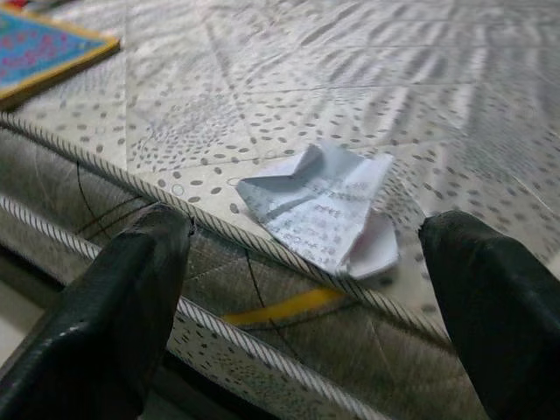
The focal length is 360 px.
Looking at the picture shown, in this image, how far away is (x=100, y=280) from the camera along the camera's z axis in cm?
6.2

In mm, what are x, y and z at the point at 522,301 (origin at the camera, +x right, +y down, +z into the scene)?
(42, 16, 61)

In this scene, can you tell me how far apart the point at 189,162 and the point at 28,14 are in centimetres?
34.5

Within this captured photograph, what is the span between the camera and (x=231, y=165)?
277mm

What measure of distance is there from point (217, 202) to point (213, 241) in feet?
0.099

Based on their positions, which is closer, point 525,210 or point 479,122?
point 525,210

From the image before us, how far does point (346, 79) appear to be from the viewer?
1.302 ft

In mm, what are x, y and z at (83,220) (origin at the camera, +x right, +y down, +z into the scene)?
(-153, 10, 274)

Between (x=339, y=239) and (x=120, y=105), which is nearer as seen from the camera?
(x=339, y=239)

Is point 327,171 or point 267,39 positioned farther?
point 267,39

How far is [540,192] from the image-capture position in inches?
11.23

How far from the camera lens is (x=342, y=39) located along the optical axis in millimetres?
482

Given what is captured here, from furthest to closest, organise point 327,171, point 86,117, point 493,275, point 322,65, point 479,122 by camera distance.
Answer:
point 322,65 > point 479,122 > point 86,117 > point 327,171 > point 493,275

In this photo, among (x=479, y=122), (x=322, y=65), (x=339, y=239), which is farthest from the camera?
(x=322, y=65)

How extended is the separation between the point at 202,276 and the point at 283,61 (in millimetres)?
285

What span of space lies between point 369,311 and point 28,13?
51.9cm

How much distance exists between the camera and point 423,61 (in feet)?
1.485

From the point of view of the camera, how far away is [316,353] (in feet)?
0.731

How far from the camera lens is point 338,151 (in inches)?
9.35

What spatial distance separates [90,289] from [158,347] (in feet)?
0.081

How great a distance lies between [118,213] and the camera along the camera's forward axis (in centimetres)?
25.8

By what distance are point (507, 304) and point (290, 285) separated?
6.27 inches

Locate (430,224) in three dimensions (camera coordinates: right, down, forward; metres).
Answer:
(0.042, 0.005, 0.099)
